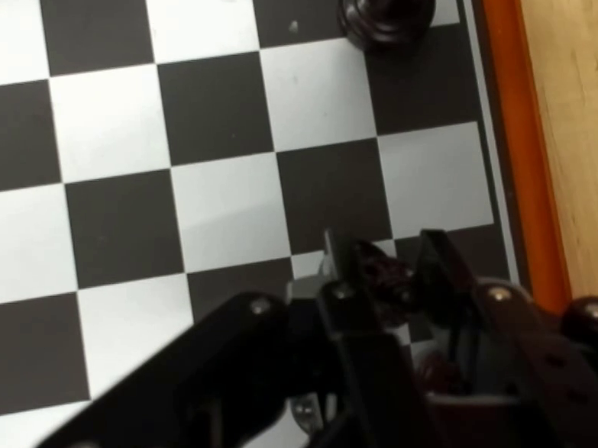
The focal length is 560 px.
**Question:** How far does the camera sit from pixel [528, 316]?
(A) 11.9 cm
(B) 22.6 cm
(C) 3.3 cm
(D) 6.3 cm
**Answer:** (A)

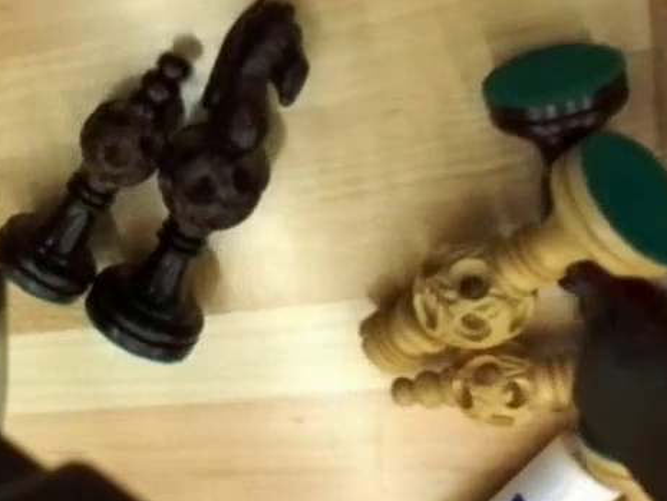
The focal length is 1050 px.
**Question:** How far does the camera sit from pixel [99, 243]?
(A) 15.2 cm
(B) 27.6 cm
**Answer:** (B)

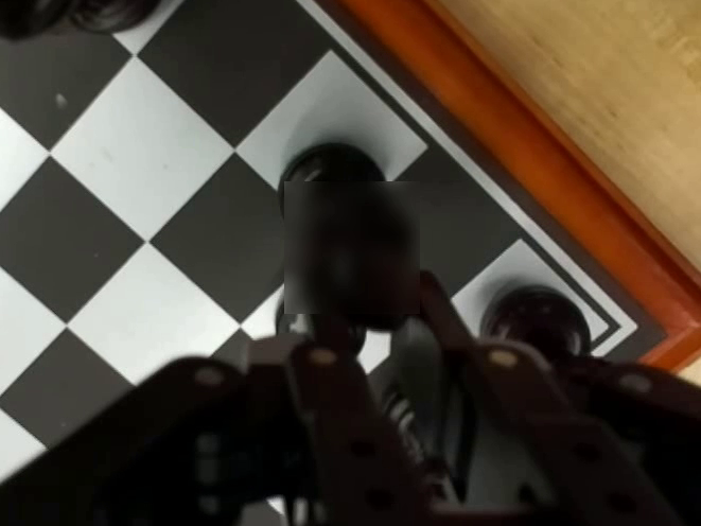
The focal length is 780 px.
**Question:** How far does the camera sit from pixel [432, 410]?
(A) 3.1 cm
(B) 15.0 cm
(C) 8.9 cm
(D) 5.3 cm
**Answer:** (B)

